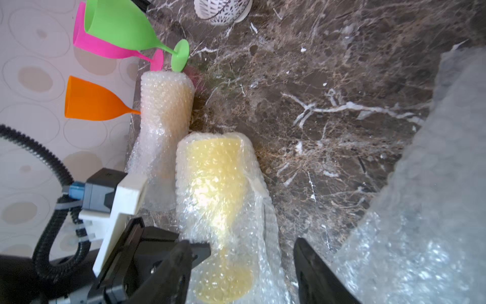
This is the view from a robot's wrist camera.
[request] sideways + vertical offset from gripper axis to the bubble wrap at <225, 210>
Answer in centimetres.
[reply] Left by 2.1 centimeters, down by 6.3 centimeters.
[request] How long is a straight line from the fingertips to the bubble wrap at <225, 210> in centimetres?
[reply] Approx. 11.2 centimeters.
